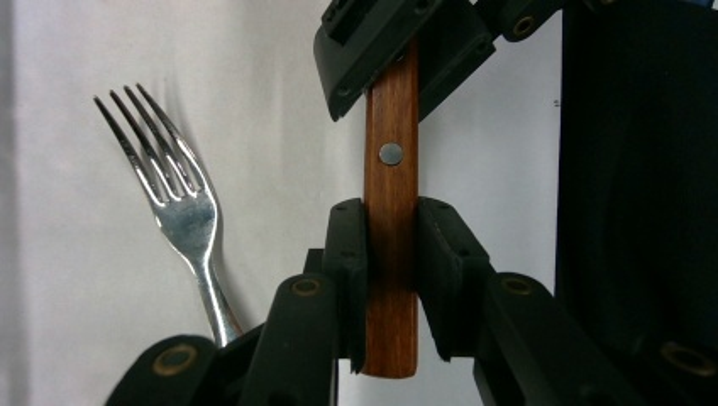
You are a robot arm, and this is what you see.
(1) Which has the larger depth value, the surface at (195, 197) or the surface at (630, 93)?
Solution: surface at (630, 93)
(2) What's the depth to the surface at (473, 163) (mm)? No need to be exact. Digits only.
Solution: 155
(3) How much farther than the surface at (55, 210) is the surface at (684, 127) from the camera (mm)? No need to be exact. Digits only.
Solution: 34
(4) depth of the surface at (273, 235)
I need it in mm. No need to be exact. Digits only.
Solution: 147
(5) quick q: the surface at (408, 235) under 100 mm from the cam?
Solution: yes
